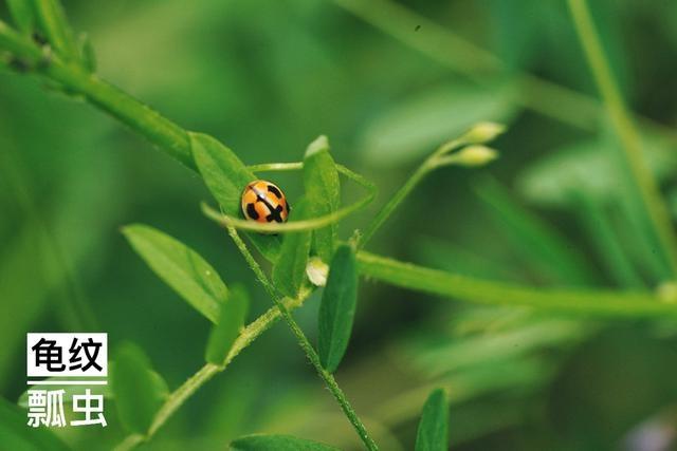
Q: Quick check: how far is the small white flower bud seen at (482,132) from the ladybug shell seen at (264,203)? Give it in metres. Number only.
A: 0.018
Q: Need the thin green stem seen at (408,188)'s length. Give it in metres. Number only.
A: 0.011
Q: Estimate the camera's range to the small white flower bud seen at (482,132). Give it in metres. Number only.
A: 0.109
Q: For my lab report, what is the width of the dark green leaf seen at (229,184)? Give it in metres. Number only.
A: 0.003
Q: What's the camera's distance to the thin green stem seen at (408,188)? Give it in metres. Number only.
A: 0.105
